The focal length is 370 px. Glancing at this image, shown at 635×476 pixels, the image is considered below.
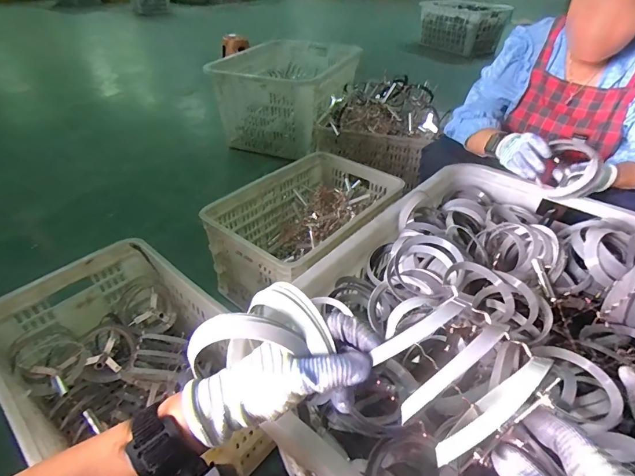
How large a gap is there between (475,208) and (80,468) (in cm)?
80.4

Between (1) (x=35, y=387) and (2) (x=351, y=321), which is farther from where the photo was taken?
(1) (x=35, y=387)

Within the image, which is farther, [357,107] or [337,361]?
[357,107]

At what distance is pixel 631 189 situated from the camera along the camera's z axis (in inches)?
33.66

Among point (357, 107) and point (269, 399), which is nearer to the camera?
point (269, 399)

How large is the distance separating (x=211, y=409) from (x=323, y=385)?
0.088 metres

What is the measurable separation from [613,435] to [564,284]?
10.35 inches

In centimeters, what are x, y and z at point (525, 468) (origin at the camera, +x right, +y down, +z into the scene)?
(14.0, 15.5, 25.1)

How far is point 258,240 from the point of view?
4.017 feet

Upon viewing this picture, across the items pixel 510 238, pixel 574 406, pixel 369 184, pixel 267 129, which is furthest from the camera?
pixel 267 129

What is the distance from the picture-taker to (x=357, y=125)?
4.849 feet

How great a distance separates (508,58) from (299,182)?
2.251 feet

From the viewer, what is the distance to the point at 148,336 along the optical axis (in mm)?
803

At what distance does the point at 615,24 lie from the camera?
76.2 cm

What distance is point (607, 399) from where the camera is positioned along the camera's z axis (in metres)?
0.473

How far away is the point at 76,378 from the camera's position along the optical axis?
784 millimetres

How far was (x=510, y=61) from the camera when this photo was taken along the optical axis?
0.955m

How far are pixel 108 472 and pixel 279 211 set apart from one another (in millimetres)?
1015

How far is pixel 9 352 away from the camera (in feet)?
2.514

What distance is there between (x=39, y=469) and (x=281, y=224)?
3.400 ft

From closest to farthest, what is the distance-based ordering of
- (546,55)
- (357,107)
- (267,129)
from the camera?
1. (546,55)
2. (357,107)
3. (267,129)

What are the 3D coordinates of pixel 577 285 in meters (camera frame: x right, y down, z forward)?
(0.451, 0.083, 0.645)

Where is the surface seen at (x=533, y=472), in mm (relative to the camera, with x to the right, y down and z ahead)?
(143, 155, 246)
